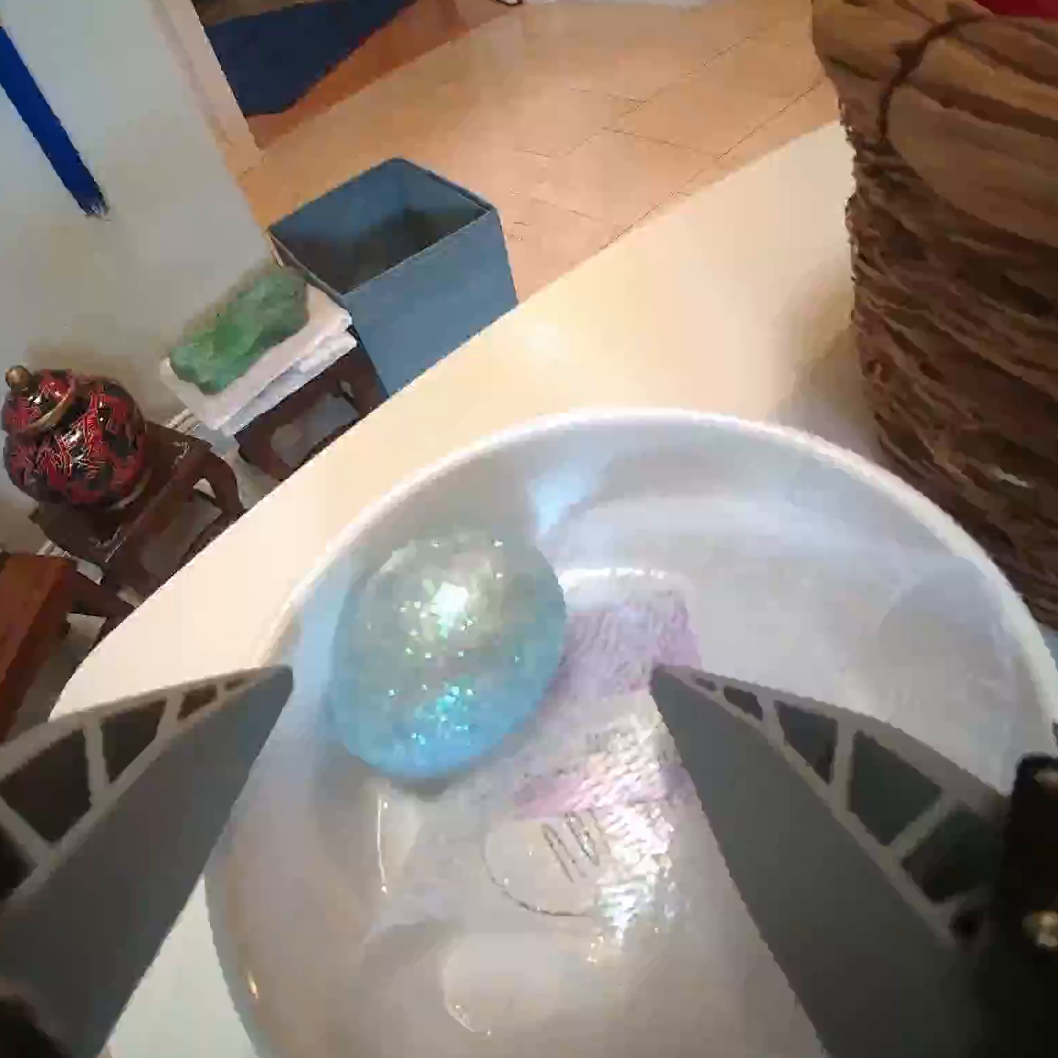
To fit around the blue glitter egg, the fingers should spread 4.4 cm.
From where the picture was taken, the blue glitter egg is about 12.0 cm away.
